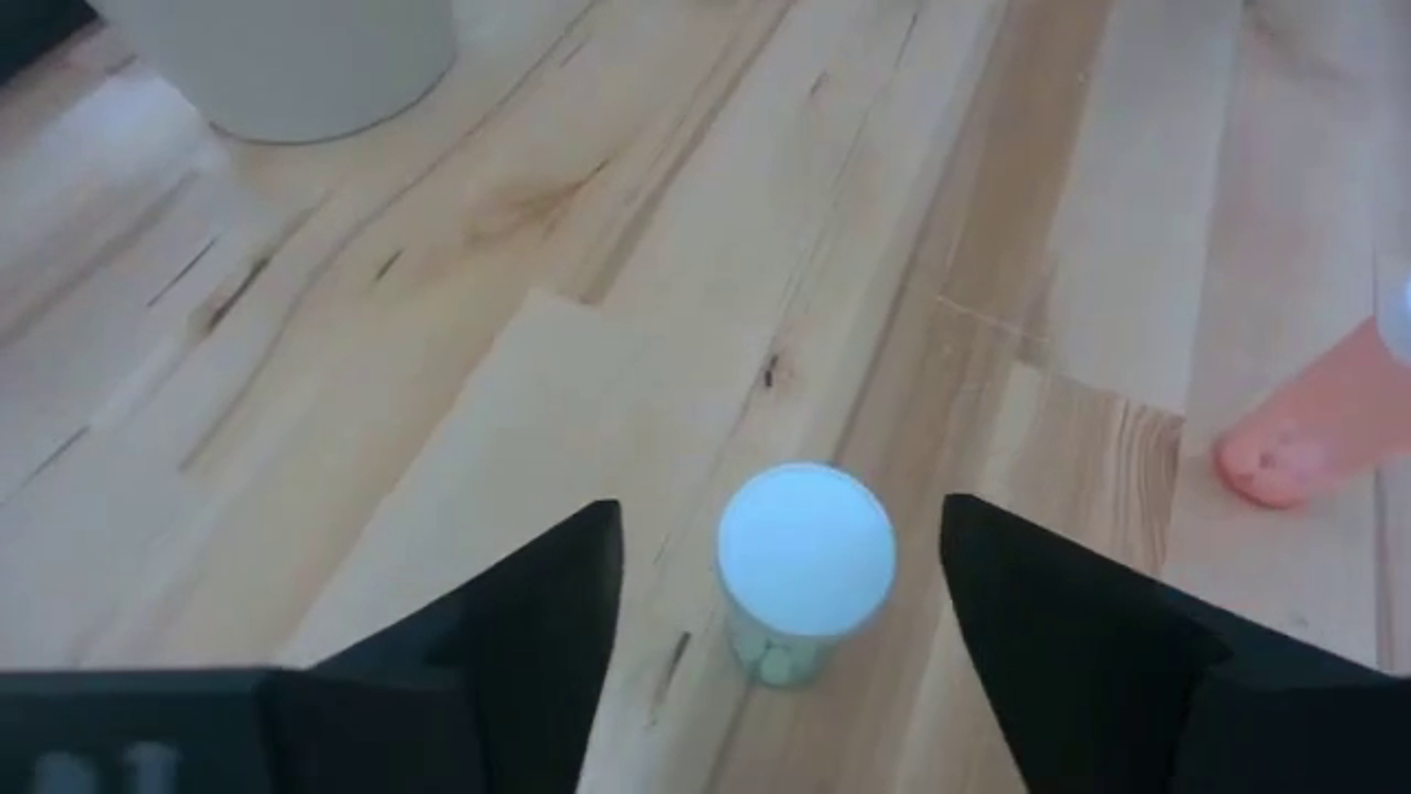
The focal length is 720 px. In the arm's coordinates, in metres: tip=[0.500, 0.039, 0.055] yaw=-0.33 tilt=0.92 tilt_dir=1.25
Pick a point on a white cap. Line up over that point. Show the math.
White cap: at (805, 550)
Going straight down, the gripper lands at: (777, 528)
Offset right in the image: about 0.004 m
Offset up in the image: about -0.004 m
Image right, in the arm's axes = (cos(yaw), sin(yaw)) = (cos(-0.33), sin(-0.33)) = (0.946, -0.324)
Image up, in the arm's axes = (-sin(yaw), cos(yaw)) = (0.324, 0.946)
Move = offset right * image right + offset up * image up = 0.004 * (0.946, -0.324) + (-0.004) * (0.324, 0.946) = (0.002, -0.005) m
New position = tip + move = (0.500, 0.039) + (0.002, -0.005) = (0.502, 0.034) m
Distance to move = sqrt(0.002^2 + (-0.005)^2) = 0.005 m
Lined up before moving (within 0.02 m)? 0.005 < 0.02, so yes
